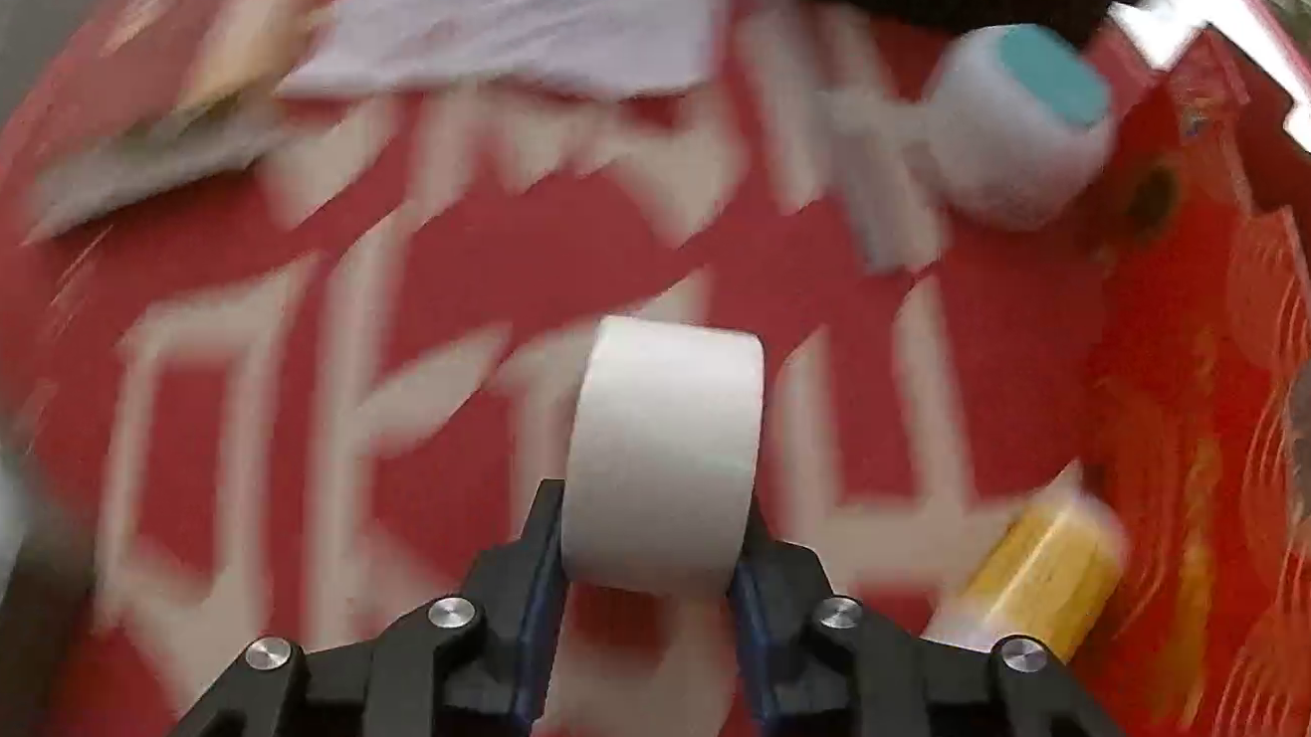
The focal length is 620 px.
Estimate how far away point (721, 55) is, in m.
0.216
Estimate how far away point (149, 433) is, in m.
0.149
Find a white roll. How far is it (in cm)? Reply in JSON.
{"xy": [665, 442], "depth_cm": 9.0}
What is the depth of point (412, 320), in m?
0.169
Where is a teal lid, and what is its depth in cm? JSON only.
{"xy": [1035, 56], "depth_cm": 16.3}
